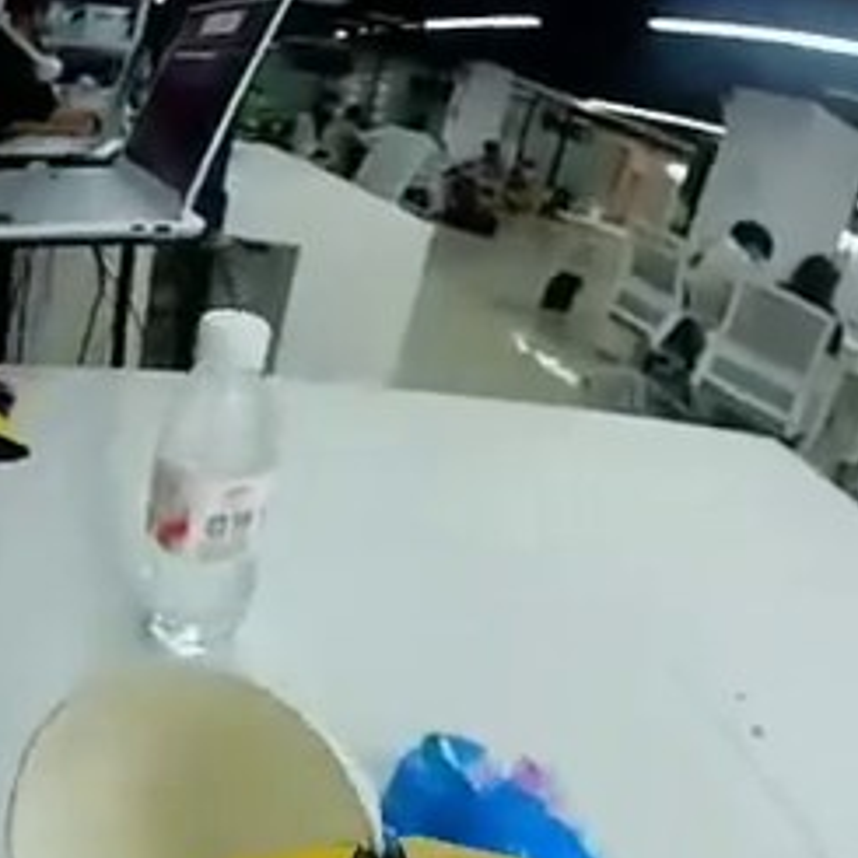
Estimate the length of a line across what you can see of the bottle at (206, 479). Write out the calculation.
Physical span ~ 5.5 cm
Opposite edges: (153, 469), (270, 491)
Span in pixels = sqrt((270 - 153)**2 + (491 - 469)**2) = 119 px
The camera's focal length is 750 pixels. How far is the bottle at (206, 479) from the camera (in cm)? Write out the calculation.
Depth = focal length * physical span / span in pixels = 750 * 5.5 / 119 = 34.7 cm
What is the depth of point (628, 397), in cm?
338.0
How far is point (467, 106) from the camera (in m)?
4.874
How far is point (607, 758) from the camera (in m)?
0.387
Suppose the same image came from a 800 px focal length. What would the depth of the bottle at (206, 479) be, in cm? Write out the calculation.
Depth = focal length * physical span / span in pixels = 800 * 5.5 / 119 = 37.0 cm
